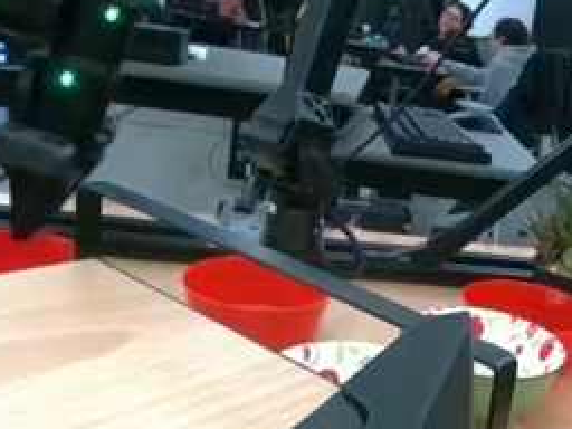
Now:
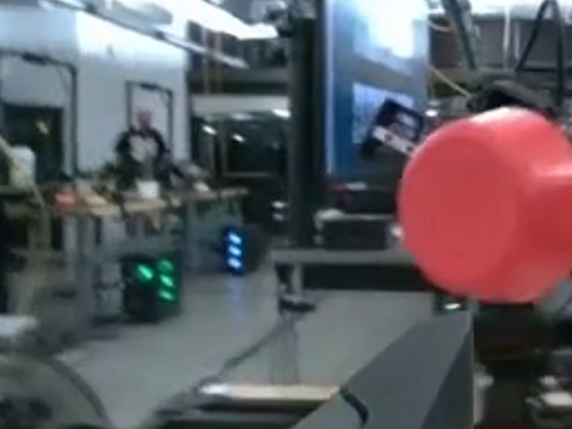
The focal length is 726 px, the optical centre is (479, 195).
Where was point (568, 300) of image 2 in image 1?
[367, 141]
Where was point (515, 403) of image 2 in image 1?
[302, 232]
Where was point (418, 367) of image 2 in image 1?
on the gripper
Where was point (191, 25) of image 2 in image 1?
out of view
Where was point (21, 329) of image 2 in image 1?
out of view
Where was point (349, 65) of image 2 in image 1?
out of view
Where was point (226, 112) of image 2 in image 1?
out of view
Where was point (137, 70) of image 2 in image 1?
out of view
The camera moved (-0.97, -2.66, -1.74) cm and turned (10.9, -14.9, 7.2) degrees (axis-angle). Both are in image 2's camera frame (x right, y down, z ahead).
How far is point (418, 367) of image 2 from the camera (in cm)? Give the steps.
In image 1: it moves with the camera, so can't triangulate
Estimated depth ≈ 8.1 cm
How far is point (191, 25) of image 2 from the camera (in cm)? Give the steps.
In image 1: out of view, so can't triangulate
Estimated depth ≈ 540.7 cm
